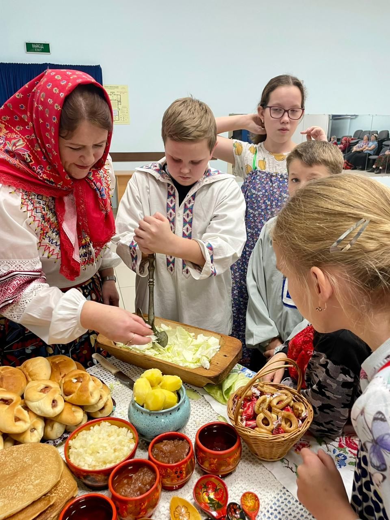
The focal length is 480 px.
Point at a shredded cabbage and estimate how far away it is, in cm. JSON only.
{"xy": [180, 347], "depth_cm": 125.4}
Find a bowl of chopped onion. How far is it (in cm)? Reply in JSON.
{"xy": [100, 449], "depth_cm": 89.1}
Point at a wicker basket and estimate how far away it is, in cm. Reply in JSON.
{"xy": [263, 439], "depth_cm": 87.3}
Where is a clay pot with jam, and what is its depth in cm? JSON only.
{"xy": [172, 458], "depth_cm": 88.3}
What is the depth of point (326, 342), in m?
0.970
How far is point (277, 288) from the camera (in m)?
1.576
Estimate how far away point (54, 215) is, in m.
1.179
